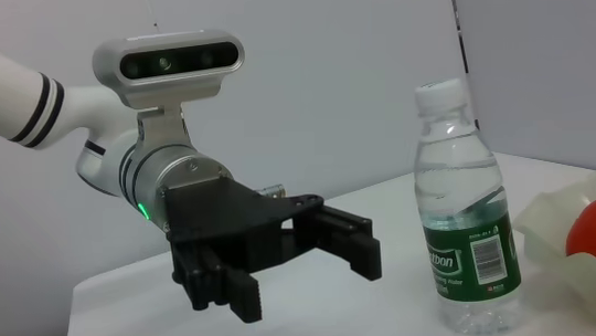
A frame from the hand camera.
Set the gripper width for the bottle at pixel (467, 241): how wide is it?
It measures about 59 mm.
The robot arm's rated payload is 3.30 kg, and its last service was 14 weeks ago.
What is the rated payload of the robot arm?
The robot arm's rated payload is 3.30 kg.
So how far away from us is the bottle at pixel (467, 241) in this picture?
I'd estimate 452 mm.
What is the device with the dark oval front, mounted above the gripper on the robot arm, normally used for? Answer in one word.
Sensing
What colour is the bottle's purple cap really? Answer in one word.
White
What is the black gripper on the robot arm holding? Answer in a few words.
Nothing, it's empty
